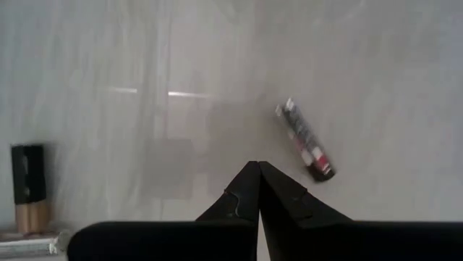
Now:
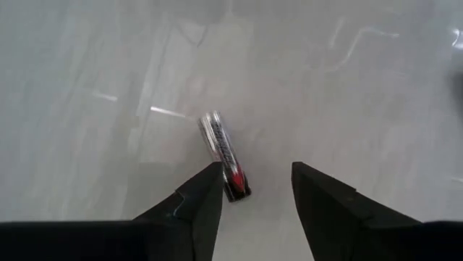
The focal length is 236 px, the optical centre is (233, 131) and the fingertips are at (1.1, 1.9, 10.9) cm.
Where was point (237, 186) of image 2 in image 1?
[324, 168]
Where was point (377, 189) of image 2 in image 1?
out of view
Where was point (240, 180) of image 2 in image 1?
[325, 162]
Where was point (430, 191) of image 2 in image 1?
out of view
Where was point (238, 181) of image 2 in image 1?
[323, 163]
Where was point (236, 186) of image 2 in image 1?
[323, 168]
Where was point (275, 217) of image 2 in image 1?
[365, 190]
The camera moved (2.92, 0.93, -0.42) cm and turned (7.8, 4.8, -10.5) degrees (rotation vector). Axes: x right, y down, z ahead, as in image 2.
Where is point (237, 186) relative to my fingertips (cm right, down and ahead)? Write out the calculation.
In image 1: (324, 168)
Lens distortion: small
Without the rotation = (324, 168) rotated by (-7.8, -4.8, 10.5) degrees = (294, 215)
Disparity in x = 294 - 237 = 57 px
Pixels from centre = 294 - 233 = 61 px
Depth = (focal length × move right - pixels from centre × move ahead) / disparity = (236 × 2.92 - 61 × (-0.42)) / 57 = (689.12 - (-25.62)) / 57 = 714.74 / 57 = 12.5 cm
Right of the camera = (x - centre x) × depth / focal length = (237 - 233) × 12.5 / 236 = 0.2 cm
Down from the camera = (y - centre y) × depth / focal length = (186 - 131) × 12.5 / 236 = 2.9 cm
Offset = (right, down, depth) - fingertips = (0.2, 2.9, 12.5) - (1.1, 1.9, 10.9) = (-0.9, 1.0, 1.6) cm
Between the fingers? maybe
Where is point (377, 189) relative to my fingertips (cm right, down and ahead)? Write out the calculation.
In image 1: out of view, so can't triangulate
Estimated depth ≈ 14.4 cm
Right of the camera = (x - centre x) × depth / focal length = (377 - 233) × 14.4 / 236 = 8.8 cm
Down from the camera = (y - centre y) × depth / focal length = (189 - 131) × 14.4 / 236 = 3.5 cm
Offset = (right, down, depth) - fingertips = (8.8, 3.5, 14.4) - (1.1, 1.9, 10.9) = (7.7, 1.6, 3.5) cm
Between the fingers? no
